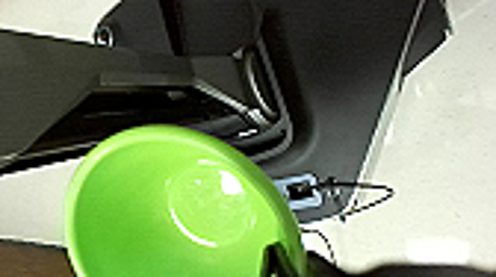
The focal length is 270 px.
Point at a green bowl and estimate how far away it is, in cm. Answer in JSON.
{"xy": [178, 207], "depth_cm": 17.5}
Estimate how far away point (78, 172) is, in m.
0.14
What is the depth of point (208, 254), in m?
0.17
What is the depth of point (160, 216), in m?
0.17
